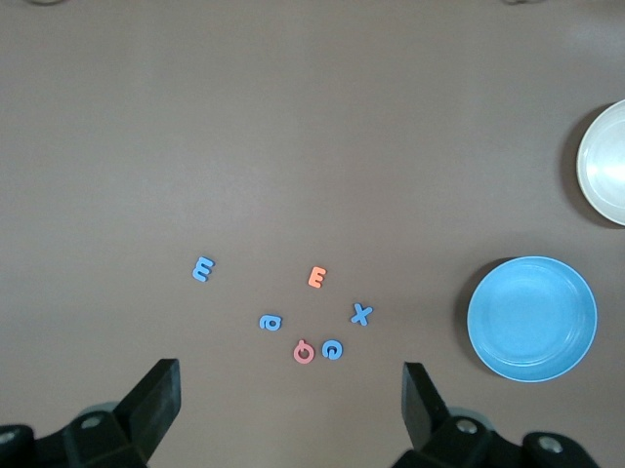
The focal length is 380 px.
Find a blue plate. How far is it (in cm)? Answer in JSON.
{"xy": [532, 307], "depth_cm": 59.8}
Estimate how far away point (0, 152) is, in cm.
62.0
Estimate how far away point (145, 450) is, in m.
0.118
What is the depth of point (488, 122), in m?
0.592
